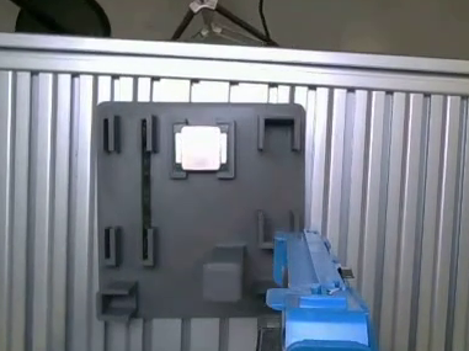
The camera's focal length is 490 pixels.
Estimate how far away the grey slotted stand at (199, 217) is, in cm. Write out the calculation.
True size: about 20.9 cm
Opposite edges: (199, 105), (199, 315)
Size in the image = 315 - 105 = 210 px
Depth = focal length * true size / size in the image = 490 * 20.9 / 210 = 48.8 cm
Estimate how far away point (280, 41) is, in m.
1.311
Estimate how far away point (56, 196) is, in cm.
48.5
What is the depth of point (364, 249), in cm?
50.8
